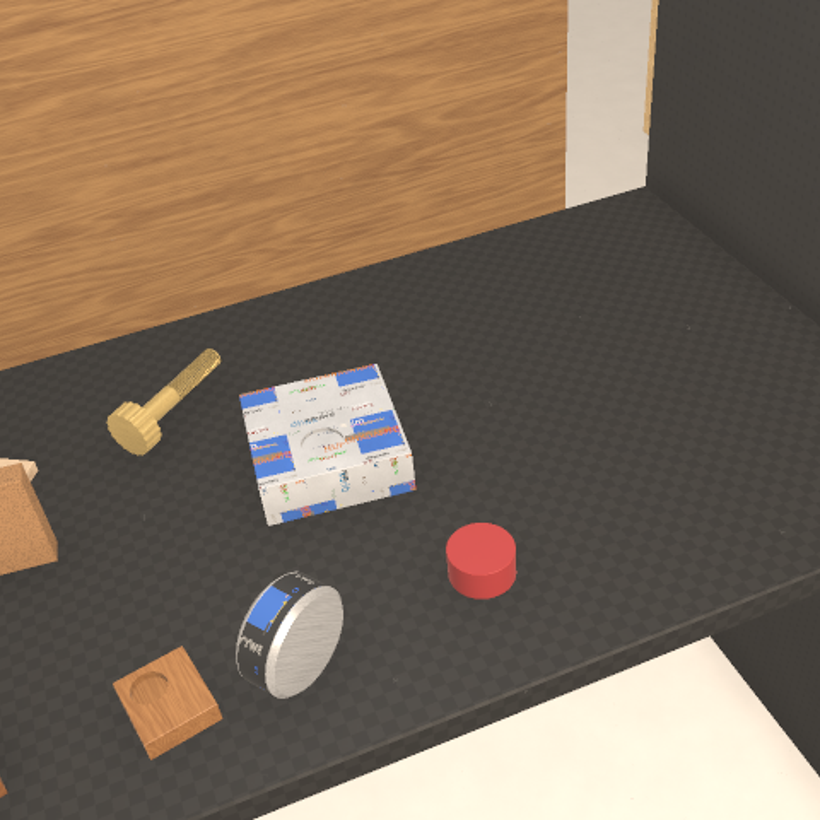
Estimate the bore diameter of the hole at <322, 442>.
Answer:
38 mm.
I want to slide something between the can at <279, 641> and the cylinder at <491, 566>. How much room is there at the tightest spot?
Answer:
92 mm.
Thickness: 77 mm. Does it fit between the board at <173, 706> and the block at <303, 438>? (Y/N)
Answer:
Y.
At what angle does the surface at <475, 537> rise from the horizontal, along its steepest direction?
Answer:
0 deg.
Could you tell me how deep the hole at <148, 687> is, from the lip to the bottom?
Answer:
7 mm.
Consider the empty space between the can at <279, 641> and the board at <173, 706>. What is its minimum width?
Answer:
26 mm.
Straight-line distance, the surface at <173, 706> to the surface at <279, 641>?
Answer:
101 mm.
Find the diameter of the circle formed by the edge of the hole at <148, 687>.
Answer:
28 mm.
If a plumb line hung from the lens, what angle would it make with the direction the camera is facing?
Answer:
50 deg.
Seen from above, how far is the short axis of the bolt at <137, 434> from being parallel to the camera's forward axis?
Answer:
60 deg.
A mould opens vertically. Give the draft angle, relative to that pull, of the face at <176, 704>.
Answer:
90 deg.
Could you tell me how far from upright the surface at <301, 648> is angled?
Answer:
0 deg.
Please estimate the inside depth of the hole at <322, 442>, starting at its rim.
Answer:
4 mm.
